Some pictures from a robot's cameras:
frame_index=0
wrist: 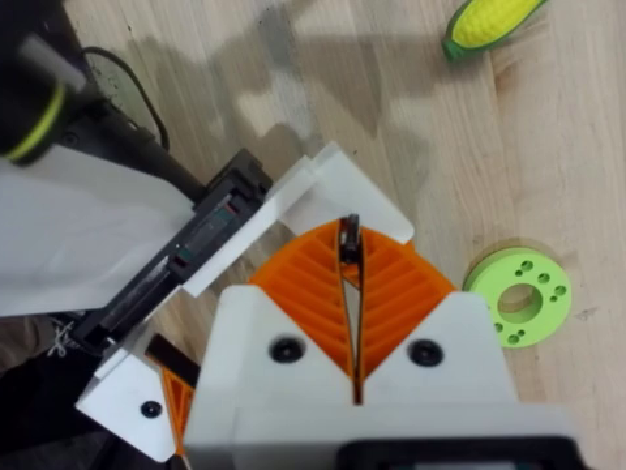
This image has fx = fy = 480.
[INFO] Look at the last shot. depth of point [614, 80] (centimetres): 35.2
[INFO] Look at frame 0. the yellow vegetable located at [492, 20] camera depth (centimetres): 31.5
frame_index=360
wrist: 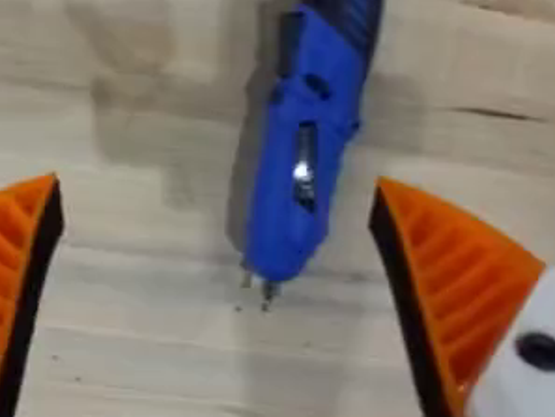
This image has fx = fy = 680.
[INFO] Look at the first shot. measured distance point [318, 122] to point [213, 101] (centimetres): 8.2
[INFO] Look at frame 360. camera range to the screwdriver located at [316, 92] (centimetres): 36.3
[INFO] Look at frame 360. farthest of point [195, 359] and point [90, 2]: point [195, 359]
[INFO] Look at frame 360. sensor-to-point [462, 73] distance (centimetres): 41.8
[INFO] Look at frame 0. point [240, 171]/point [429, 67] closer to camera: point [240, 171]
